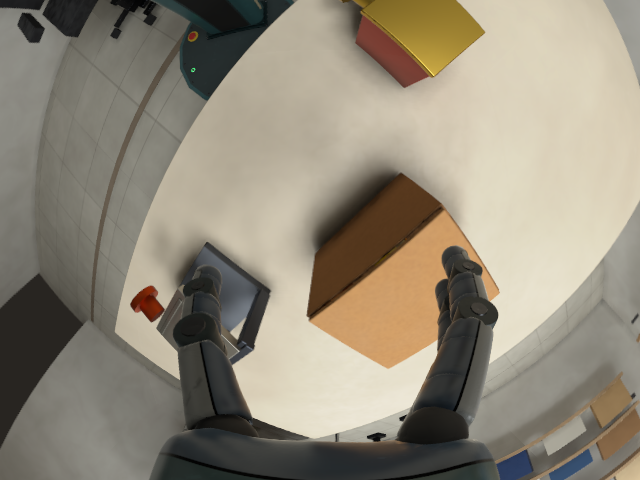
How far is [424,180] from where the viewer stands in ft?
1.045

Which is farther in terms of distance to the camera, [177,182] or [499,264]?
[499,264]

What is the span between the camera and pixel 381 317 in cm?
24.1

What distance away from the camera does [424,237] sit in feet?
0.649

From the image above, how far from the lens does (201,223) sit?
1.205ft

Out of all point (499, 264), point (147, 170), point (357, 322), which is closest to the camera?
point (357, 322)

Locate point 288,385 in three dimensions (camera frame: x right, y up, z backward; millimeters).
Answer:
(-86, -395, -573)

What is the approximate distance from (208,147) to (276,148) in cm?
10.4

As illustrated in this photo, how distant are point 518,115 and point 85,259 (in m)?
2.800

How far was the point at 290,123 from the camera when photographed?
0.295 m

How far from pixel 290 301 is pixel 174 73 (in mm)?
1285

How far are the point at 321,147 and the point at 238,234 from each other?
7.36 inches

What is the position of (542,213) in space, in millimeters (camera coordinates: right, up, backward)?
(422, 50, -321)

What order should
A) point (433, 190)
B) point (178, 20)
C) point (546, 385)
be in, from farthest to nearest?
point (546, 385)
point (178, 20)
point (433, 190)

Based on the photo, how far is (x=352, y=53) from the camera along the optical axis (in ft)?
0.809

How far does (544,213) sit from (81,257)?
2923 mm

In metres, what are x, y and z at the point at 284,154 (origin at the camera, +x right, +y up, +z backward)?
(-0.048, 0.117, -0.314)

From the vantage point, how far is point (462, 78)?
24.5 centimetres

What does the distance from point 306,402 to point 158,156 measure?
4.514ft

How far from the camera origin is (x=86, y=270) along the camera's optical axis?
61.11 inches

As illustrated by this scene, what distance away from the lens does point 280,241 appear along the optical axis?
0.375m

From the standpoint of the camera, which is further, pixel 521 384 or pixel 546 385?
pixel 521 384

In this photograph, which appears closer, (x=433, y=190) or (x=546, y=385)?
(x=433, y=190)
